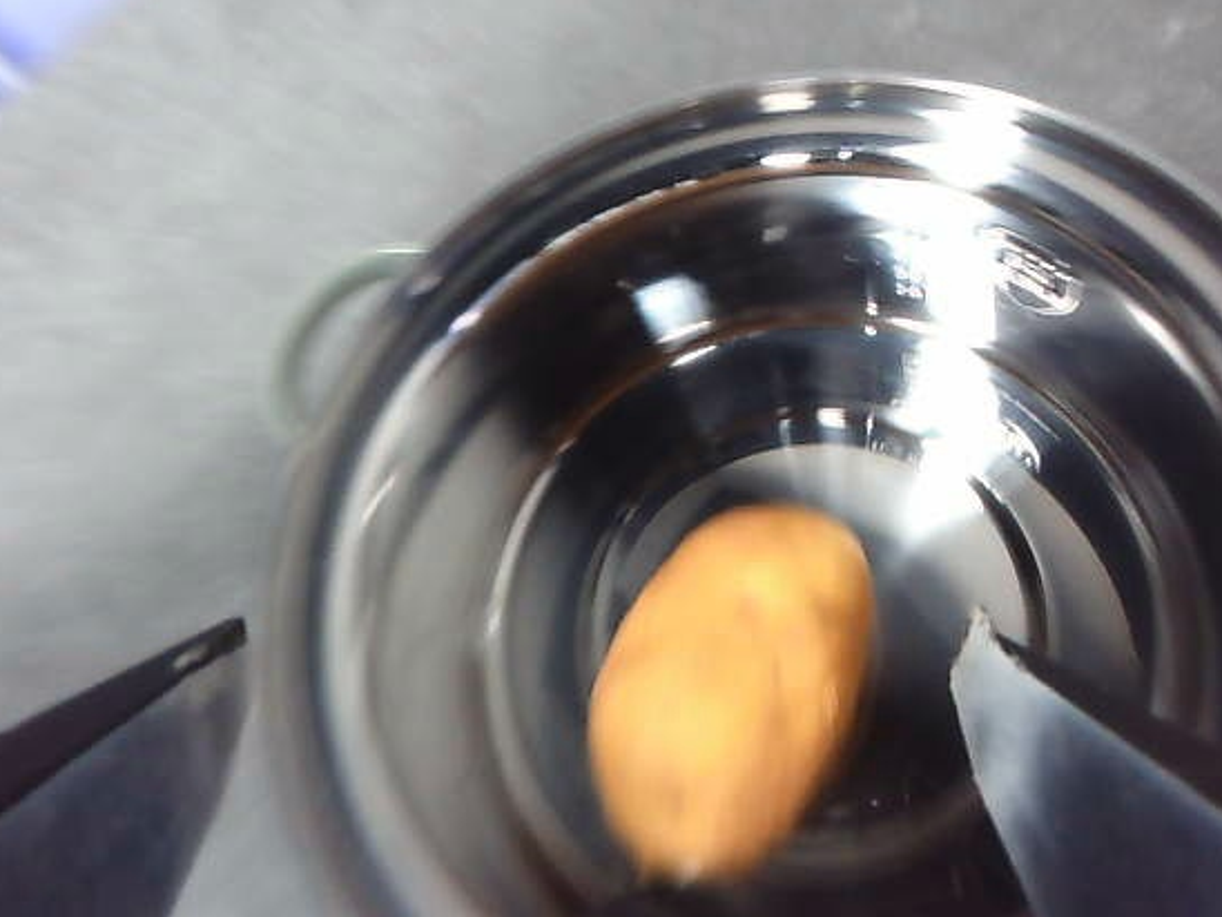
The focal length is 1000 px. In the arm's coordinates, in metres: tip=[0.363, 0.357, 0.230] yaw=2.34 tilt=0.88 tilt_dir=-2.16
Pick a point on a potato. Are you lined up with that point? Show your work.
Potato: at (732, 679)
Where the gripper would land, going straight down: (716, 779)
Gap right in the picture ≈ 0.005 m
Gap up in the picture ≈ 0.021 m
Picture right, in the arm's axes = (cos(yaw), sin(yaw)) = (cos(2.34), sin(2.34)) = (-0.696, 0.718)
Picture up, in the arm's axes = (-sin(yaw), cos(yaw)) = (-0.718, -0.696)
Move = gap right × picture right + gap up × picture up = 0.005 × (-0.696, 0.718) + 0.021 × (-0.718, -0.696) = (-0.019, -0.011) m
New position = tip + move = (0.363, 0.357) + (-0.019, -0.011) = (0.344, 0.346) m
Length of the move = √((-0.019)² + (-0.011)²) = 0.022 m
Lined up (within 0.02 m)? 0.022 ≥ 0.02, so no
